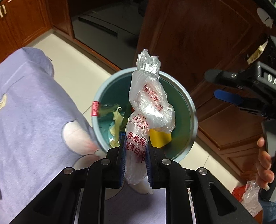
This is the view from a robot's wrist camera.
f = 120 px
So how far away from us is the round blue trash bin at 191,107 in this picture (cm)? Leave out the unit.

27

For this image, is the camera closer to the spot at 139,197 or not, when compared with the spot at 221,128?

Yes

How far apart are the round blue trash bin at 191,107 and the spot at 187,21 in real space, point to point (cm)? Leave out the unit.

25

